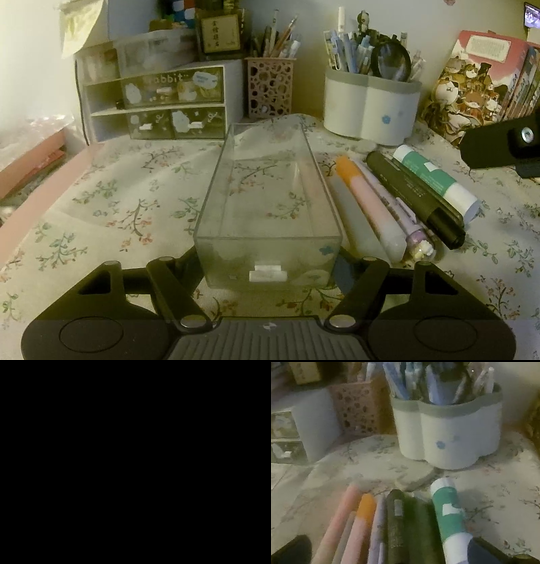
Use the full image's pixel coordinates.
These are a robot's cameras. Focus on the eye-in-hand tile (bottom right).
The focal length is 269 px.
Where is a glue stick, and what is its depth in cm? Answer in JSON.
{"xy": [449, 534], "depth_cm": 22.6}
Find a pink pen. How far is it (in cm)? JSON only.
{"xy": [337, 526], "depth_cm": 28.8}
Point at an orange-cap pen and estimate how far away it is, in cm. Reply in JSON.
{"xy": [356, 544], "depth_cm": 24.2}
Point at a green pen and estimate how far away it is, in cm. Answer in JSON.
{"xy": [424, 540], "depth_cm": 23.2}
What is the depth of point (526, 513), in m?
0.256
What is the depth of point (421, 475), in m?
0.327
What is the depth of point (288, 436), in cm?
37.9
